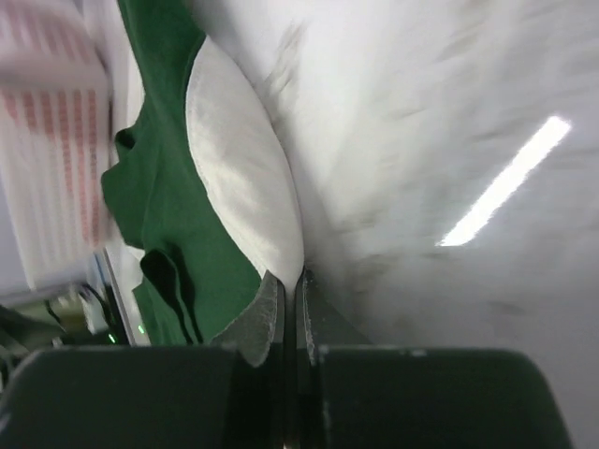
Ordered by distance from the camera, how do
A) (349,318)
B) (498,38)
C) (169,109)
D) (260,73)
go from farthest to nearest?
(169,109) → (260,73) → (349,318) → (498,38)

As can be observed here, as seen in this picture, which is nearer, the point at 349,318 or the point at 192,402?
the point at 192,402

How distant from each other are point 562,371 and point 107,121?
44.2cm

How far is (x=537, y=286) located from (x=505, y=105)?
0.137ft

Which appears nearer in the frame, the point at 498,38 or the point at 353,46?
the point at 498,38

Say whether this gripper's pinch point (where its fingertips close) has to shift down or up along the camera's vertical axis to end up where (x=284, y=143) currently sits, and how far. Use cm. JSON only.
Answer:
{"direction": "up", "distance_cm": 5.5}

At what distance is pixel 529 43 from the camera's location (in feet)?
0.250

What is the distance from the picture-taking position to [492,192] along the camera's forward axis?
0.087 metres

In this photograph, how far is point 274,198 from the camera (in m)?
0.145

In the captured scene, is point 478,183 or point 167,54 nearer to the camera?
point 478,183

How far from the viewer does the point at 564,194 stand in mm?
75

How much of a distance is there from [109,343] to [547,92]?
2.095 ft

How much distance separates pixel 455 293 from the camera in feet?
0.326

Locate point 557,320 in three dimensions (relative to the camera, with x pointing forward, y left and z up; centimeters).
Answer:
(8.0, -5.7, -2.1)

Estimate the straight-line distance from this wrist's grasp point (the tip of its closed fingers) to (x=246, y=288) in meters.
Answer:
0.047

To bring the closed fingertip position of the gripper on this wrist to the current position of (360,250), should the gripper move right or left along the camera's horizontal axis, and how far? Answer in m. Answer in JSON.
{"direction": "right", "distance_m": 0.024}

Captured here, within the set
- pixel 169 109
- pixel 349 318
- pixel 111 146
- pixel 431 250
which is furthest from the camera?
pixel 111 146

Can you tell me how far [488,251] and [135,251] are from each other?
1.287 ft

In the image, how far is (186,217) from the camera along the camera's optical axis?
23.6cm

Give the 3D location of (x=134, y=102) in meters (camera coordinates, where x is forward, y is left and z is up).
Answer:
(0.328, 0.148, 0.111)

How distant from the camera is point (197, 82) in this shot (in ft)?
0.532

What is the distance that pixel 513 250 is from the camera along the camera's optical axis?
0.281 ft

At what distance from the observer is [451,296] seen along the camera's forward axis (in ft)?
0.330

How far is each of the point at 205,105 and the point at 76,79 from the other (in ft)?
0.941

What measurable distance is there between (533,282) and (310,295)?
5.8 cm

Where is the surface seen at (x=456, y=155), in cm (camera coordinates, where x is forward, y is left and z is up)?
(9.3, -4.1, 1.8)

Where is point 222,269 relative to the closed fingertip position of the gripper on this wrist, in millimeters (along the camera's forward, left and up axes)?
(59, 41, -5)
